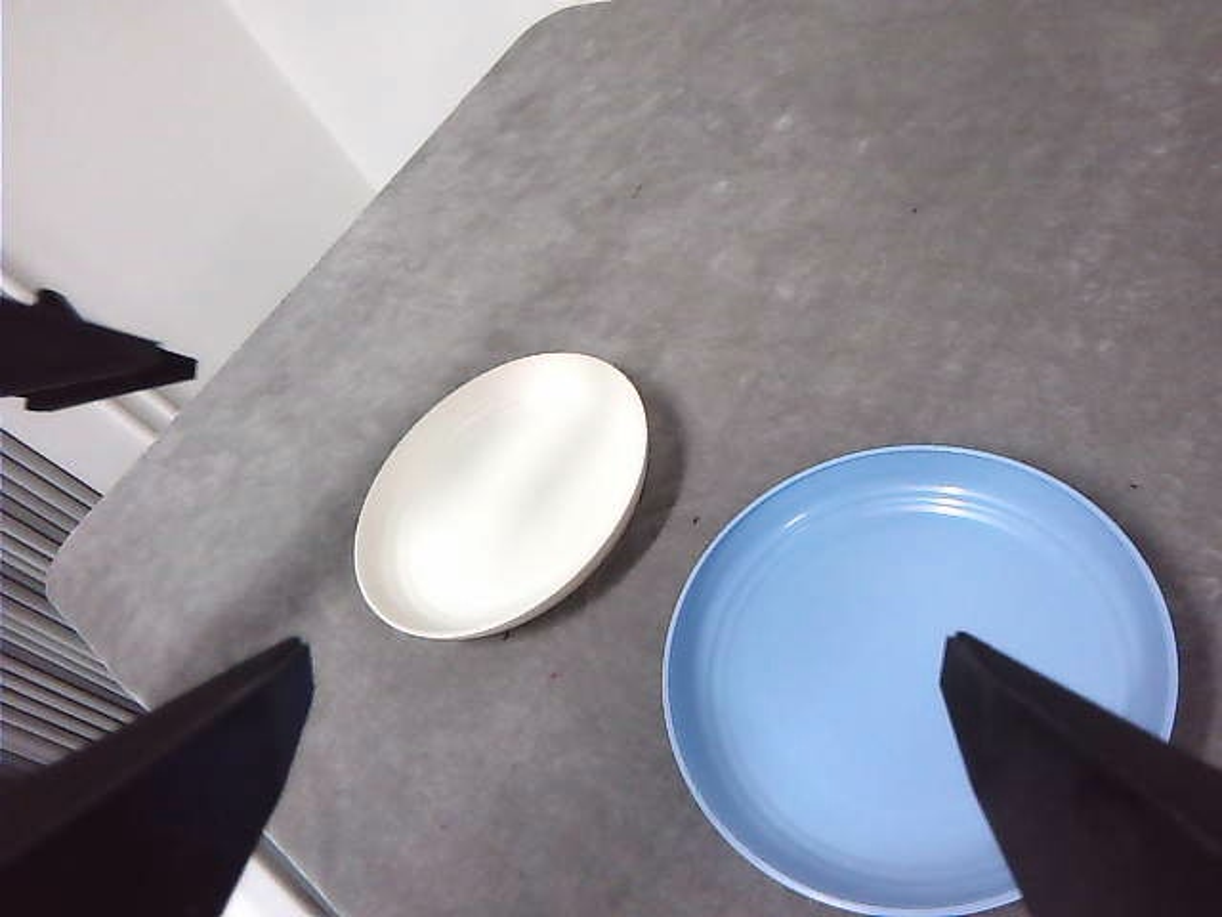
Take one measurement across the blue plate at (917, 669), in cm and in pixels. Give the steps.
Physical size ~ 19.9 cm
Edge pixels: (739, 853), (1078, 493)
Size in the image = sqrt((1078 - 739)**2 + (853 - 493)**2) = 494 px
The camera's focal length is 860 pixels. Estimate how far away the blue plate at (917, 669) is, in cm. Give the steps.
Distance from the camera = focal length * physical size / size in the image = 860 * 19.9 / 494 = 34.6 cm
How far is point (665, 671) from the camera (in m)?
0.386
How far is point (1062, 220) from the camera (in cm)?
47.2
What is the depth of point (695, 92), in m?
0.719
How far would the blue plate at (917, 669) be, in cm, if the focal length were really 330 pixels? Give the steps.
Distance from the camera = focal length * physical size / size in the image = 330 * 19.9 / 494 = 13.3 cm
